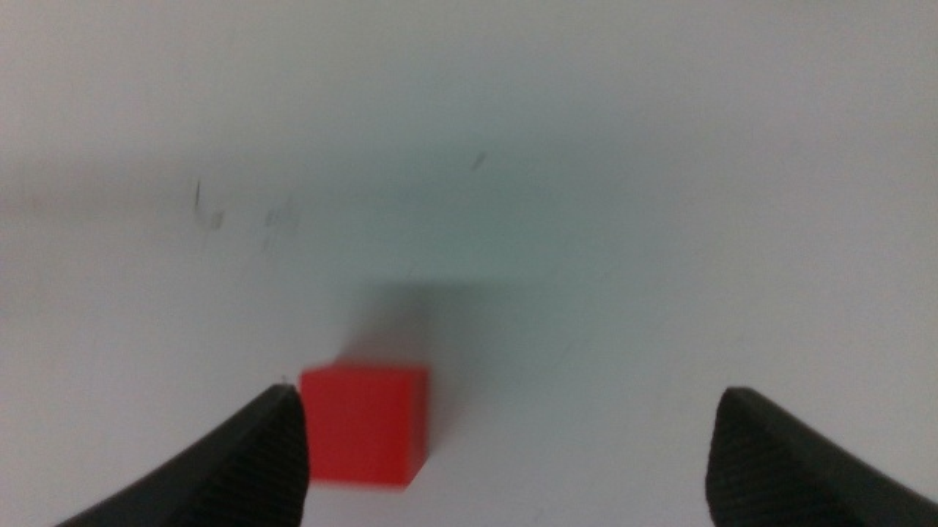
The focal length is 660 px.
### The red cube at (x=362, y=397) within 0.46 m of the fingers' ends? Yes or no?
Yes.

